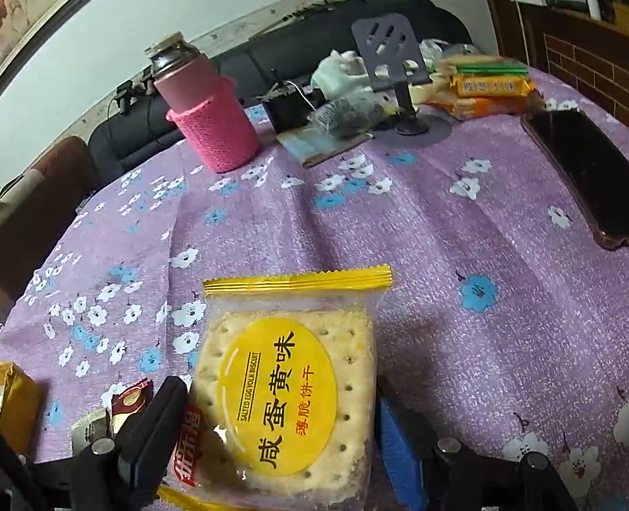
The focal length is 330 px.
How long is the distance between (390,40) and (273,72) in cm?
105.6

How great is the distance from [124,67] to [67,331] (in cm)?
159.3

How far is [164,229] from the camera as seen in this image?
337mm

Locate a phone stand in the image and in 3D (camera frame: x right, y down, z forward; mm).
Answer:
(391, 60), at (77, -187, 265)

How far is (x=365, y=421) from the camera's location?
8.9 centimetres

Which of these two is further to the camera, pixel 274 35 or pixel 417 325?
pixel 274 35

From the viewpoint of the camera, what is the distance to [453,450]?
70 millimetres

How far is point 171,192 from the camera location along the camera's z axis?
411 millimetres

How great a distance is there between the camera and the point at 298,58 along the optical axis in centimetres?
113.3

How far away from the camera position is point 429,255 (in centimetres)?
18.3

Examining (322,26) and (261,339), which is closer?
(261,339)

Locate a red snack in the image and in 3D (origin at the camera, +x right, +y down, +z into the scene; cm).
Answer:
(129,403), at (-11.7, 9.3, 16.7)

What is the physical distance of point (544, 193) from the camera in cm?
18.8

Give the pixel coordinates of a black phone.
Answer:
[597,176]

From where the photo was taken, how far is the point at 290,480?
0.258 feet

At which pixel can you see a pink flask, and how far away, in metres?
[208, 118], 0.328 metres

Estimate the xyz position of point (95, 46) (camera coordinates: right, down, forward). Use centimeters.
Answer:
(-104.3, -112.2, 112.6)

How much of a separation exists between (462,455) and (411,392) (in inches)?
2.71

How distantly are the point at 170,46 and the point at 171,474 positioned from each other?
370 mm

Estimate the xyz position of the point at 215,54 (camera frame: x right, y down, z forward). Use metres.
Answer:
(-0.425, -0.964, 1.279)

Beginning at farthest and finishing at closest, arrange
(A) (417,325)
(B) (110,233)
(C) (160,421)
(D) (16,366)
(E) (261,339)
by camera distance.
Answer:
(B) (110,233)
(D) (16,366)
(A) (417,325)
(E) (261,339)
(C) (160,421)

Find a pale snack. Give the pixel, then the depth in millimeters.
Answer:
[92, 427], 158 millimeters

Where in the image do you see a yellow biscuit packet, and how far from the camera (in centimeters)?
[288,398], 9.4 centimeters
